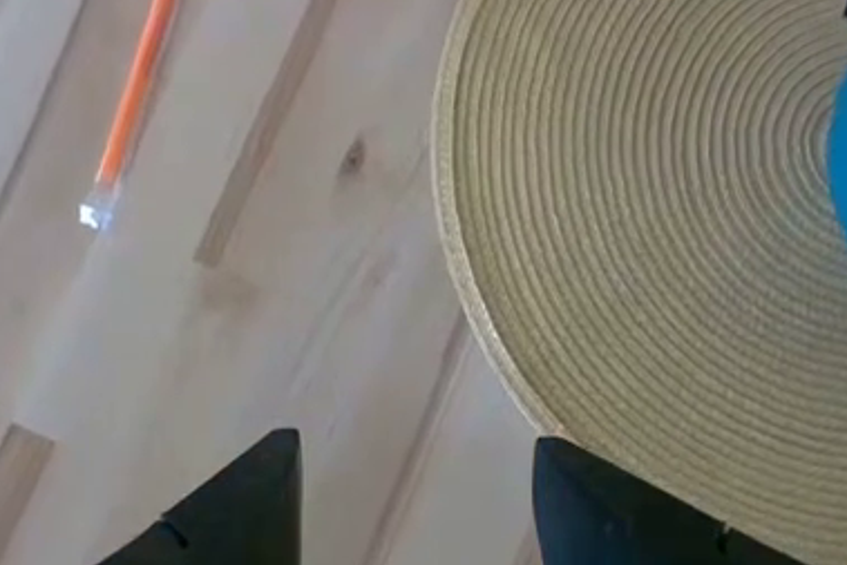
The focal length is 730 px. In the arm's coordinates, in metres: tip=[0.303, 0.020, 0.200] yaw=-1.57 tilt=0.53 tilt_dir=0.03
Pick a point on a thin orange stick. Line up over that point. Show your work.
Thin orange stick: at (146, 65)
Going straight down, the gripper lands at: (394, 471)
Offset right in the image: about -0.108 m
Offset up in the image: about 0.178 m
Image right, in the arm's axes = (cos(yaw), sin(yaw)) = (cos(-1.57), sin(-1.57)) = (0.001, -1.000)
Image up, in the arm's axes = (-sin(yaw), cos(yaw)) = (1.000, 0.001)
Move = offset right * image right + offset up * image up = -0.108 * (0.001, -1.000) + 0.178 * (1.000, 0.001) = (0.178, 0.108) m
Target = tip + move = (0.303, 0.020) + (0.178, 0.108) = (0.481, 0.128) m
Length of the move = sqrt(0.178^2 + 0.108^2) = 0.208 m
Lined up before the move (within 0.02 m)? 0.208 >= 0.02, so no
